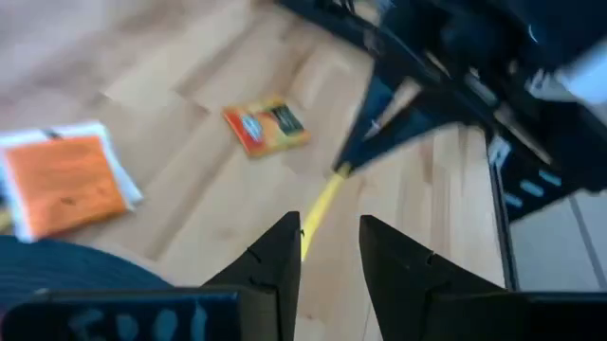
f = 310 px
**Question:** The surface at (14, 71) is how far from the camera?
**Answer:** 258 mm.

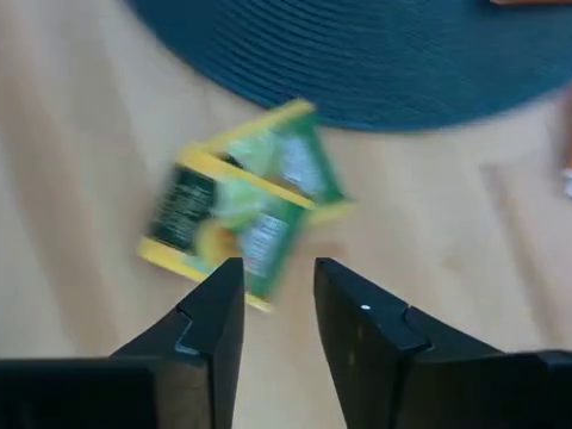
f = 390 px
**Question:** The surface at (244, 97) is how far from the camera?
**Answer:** 214 mm.

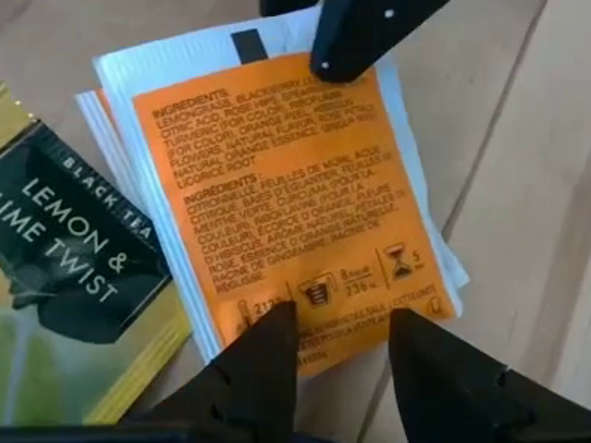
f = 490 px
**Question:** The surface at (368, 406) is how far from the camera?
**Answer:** 109 mm.

